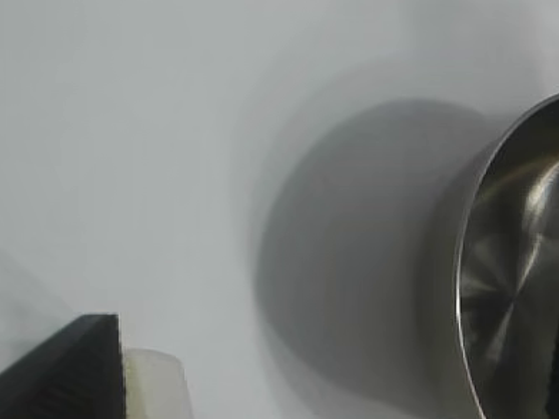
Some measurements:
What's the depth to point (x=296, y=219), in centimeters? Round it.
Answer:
Around 39 centimeters
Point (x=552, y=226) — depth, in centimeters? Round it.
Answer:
Around 41 centimeters
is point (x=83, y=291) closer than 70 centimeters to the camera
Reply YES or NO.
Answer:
YES
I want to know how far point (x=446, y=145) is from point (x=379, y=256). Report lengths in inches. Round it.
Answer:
Around 3 inches
